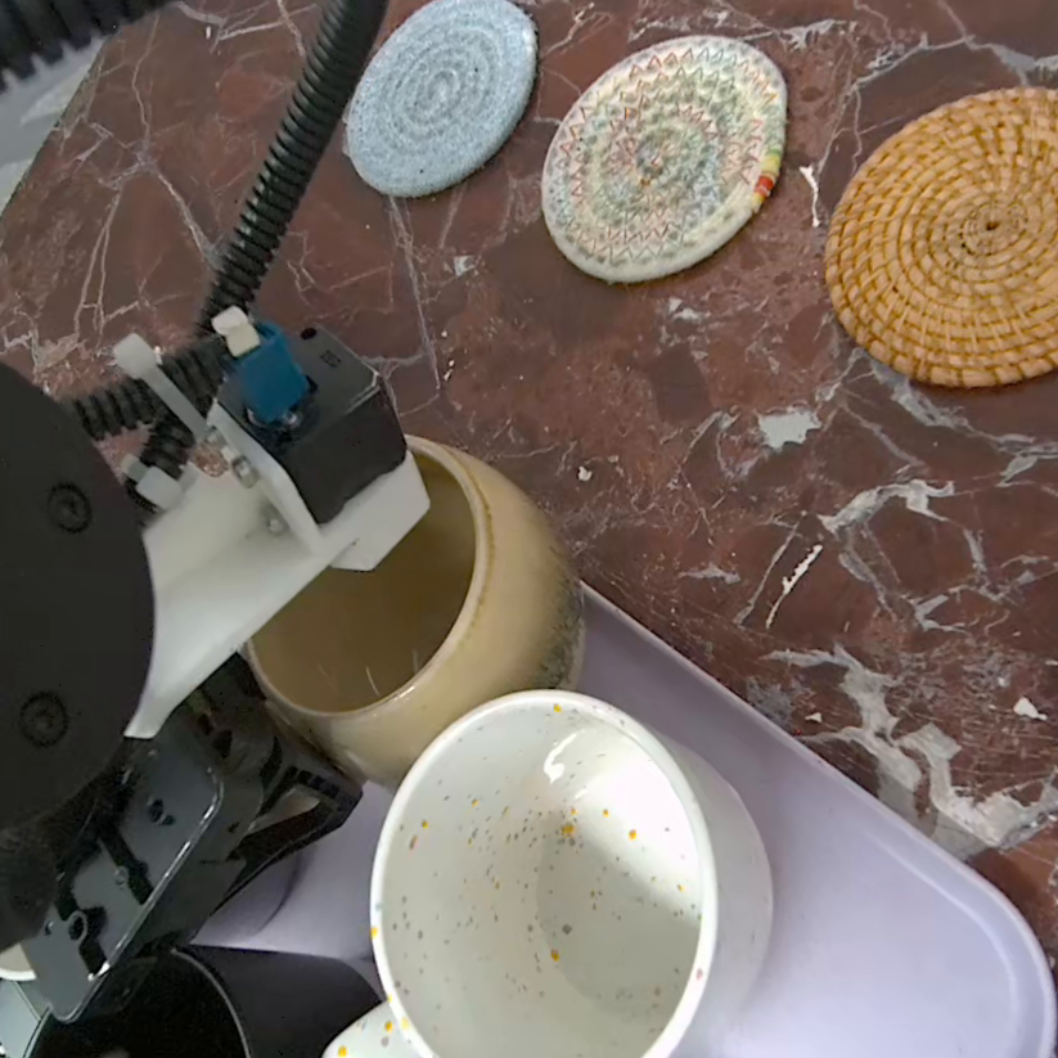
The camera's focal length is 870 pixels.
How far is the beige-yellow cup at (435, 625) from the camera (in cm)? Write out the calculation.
Real size ≈ 9.0 cm
Endpoints: (335, 759), (531, 500)
Size in pixels = √((531 - 335)² + (759 - 500)²) = 325 px
Distance from the camera = focal length × real size / size in pixels = 870 × 9.0 / 325 = 24.1 cm
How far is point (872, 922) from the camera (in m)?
0.258
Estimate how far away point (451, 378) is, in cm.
38.3
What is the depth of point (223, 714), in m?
0.206
